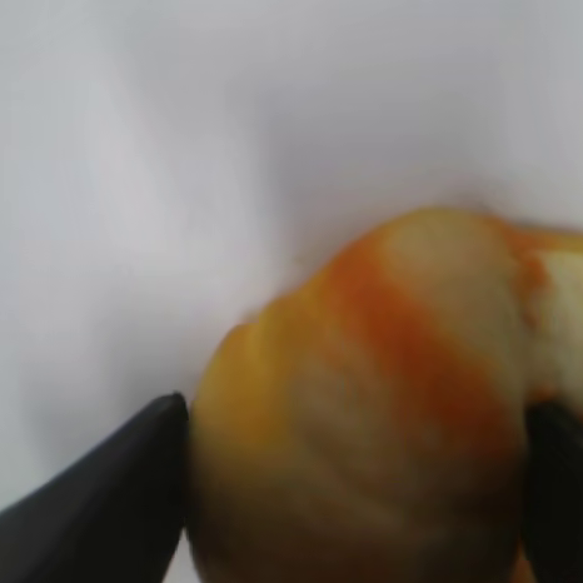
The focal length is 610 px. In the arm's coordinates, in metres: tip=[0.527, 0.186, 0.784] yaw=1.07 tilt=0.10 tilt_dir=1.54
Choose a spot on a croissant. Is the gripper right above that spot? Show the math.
Croissant: at (414, 314)
Going straight down, the gripper lands at: (353, 449)
Offset right in the image ~ 0.009 m
Offset up in the image ~ 0.032 m
Image right, in the arm's axes = (cos(yaw), sin(yaw)) = (cos(1.07), sin(1.07)) = (0.480, 0.877)
Image up, in the arm's axes = (-sin(yaw), cos(yaw)) = (-0.877, 0.480)
Move = offset right * image right + offset up * image up = 0.009 * (0.480, 0.877) + 0.032 * (-0.877, 0.480) = (-0.024, 0.023) m
Goal = tip + move = (0.527, 0.186) + (-0.024, 0.023) = (0.503, 0.209) m
Distance to move = sqrt((-0.024)**2 + 0.023**2) = 0.033 m
Lined up (within 0.02 m)? 0.033 >= 0.02, so no
